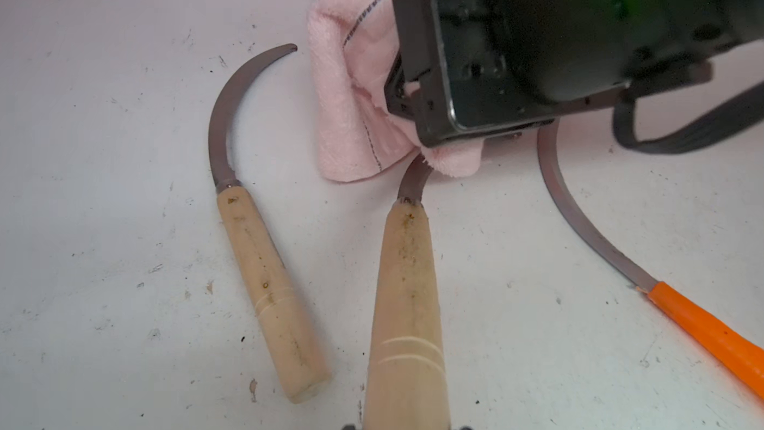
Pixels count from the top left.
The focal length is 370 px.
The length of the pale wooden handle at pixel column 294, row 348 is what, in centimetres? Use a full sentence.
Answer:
Judging from the image, the pale wooden handle at pixel column 294, row 348 is about 12.8 cm long.
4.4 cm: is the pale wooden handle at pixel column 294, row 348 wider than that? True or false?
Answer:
False.
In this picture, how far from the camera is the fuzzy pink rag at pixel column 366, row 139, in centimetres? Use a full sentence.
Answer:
The fuzzy pink rag at pixel column 366, row 139 has a depth from the camera of 23.3 cm.
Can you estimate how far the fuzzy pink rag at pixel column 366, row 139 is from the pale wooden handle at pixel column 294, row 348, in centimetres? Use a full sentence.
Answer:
From the pale wooden handle at pixel column 294, row 348 to the fuzzy pink rag at pixel column 366, row 139 it is 12.6 cm.
